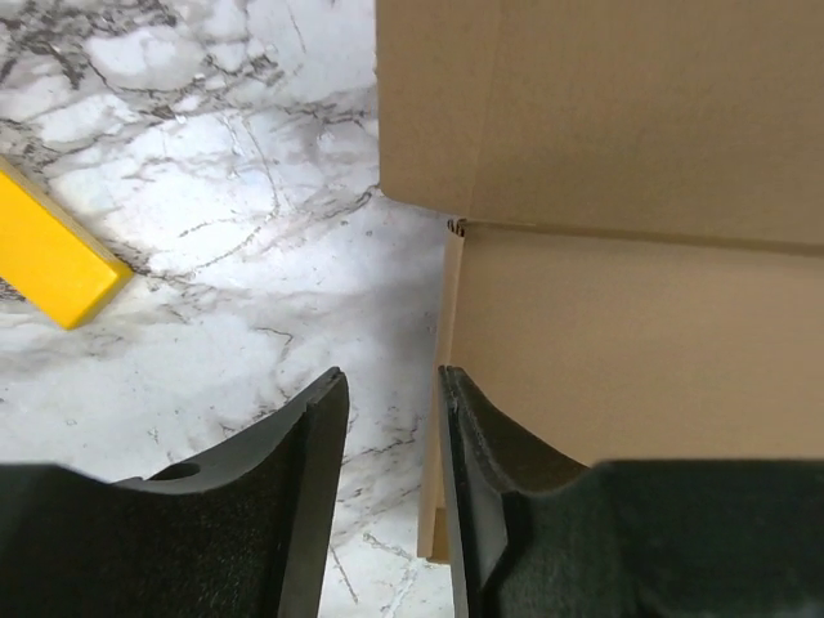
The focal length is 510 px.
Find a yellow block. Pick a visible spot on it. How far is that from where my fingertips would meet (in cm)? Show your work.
Where the fingertips would meet: at (392, 378), depth: about 14.9 cm
Yellow block: at (52, 264), depth: about 17.8 cm
Forward = object depth - fingertip depth = 17.8 - 14.9 = 2.9 cm
Right of the fingertips: about -12.3 cm
Down from the fingertips: about -3.7 cm
Total distance = sqrt(forward^2 + right^2 + down^2) = sqrt(2.9^2 + (-12.3)^2 + (-3.7)^2) = 13.2 cm
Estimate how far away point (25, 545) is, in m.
0.031
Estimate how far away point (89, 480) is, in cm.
3.7
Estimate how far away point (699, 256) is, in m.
0.188
